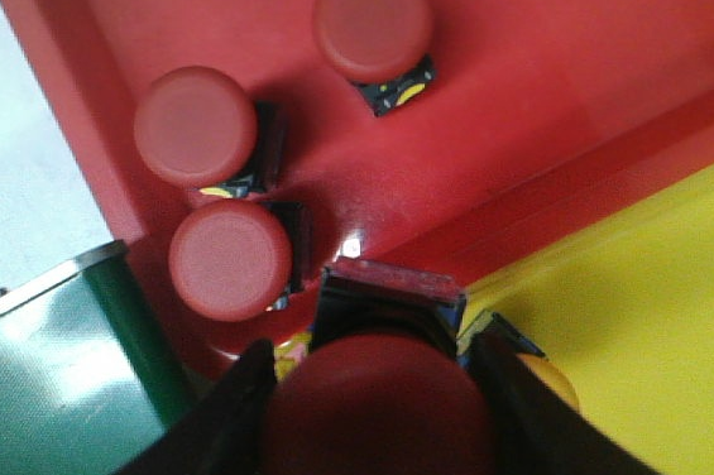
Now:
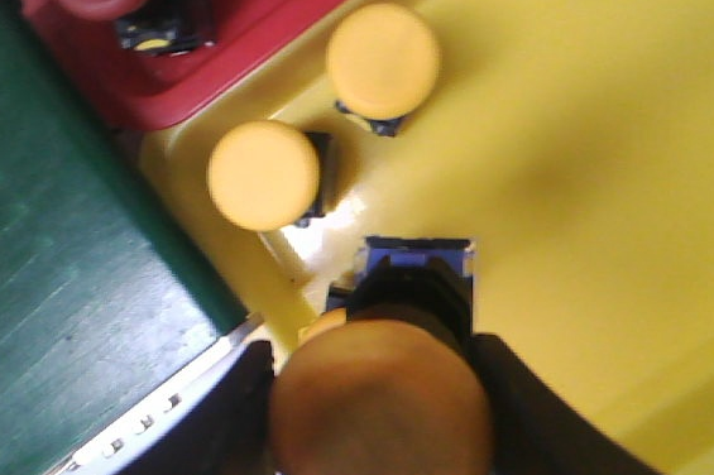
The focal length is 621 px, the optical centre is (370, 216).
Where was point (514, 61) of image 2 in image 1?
[627, 356]
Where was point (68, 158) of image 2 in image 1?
hidden
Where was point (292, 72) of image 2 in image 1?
hidden
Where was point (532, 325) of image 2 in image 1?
out of view
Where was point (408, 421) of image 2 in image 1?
moved
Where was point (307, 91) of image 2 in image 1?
hidden
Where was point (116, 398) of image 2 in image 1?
out of view
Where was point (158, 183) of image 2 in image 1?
hidden
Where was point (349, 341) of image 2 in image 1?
moved
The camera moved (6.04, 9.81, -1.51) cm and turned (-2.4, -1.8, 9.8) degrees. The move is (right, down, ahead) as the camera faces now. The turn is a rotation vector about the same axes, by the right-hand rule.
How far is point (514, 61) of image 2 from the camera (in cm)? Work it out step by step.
Match in image 1: (627, 356)
Lens distortion: small
With the camera's turn undone = (627, 356) rotated by (2.4, 1.8, -9.8) degrees = (666, 283)
Disparity in y = 283 - 61 = 222 px
Pixels from centre = 283 - 216 = 67 px
Depth = (focal length * move down - pixels from centre * move ahead) / disparity = (621 * 9.81 - 67 * (-1.51)) / 222 = (6092.01 - (-101.17)) / 222 = 6193.18 / 222 = 27.9 cm
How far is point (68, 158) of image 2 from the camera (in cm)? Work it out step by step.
Match in image 1: hidden, so can't triangulate
Depth by eye ≈ 22.7 cm
